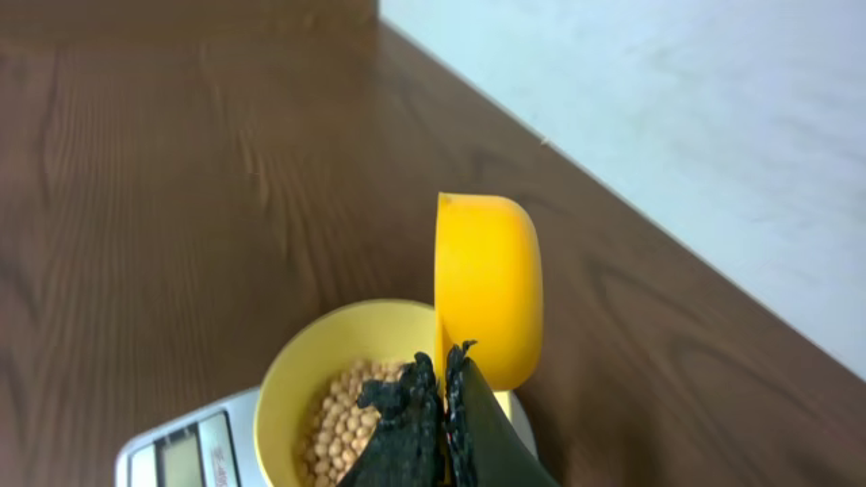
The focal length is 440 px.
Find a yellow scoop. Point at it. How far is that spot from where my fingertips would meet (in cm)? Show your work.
Where the fingertips would meet: at (428, 402), depth ≈ 9.5 cm
Yellow scoop: at (489, 263), depth ≈ 11.6 cm
Forward = object depth − fingertip depth = 11.6 − 9.5 = 2.1 cm
Right of the fingertips ≈ 1.6 cm
Down from the fingertips ≈ -2.9 cm
Distance = √(forward² + right² + down²) = √(2.1² + 1.6² + (-2.9)²) = 3.9 cm
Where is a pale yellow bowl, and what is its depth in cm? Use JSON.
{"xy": [376, 330], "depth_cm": 25.6}
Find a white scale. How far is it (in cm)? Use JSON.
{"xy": [194, 452], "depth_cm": 24.6}
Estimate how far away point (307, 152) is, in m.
0.509
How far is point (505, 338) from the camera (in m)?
0.114
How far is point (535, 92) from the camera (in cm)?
55.2
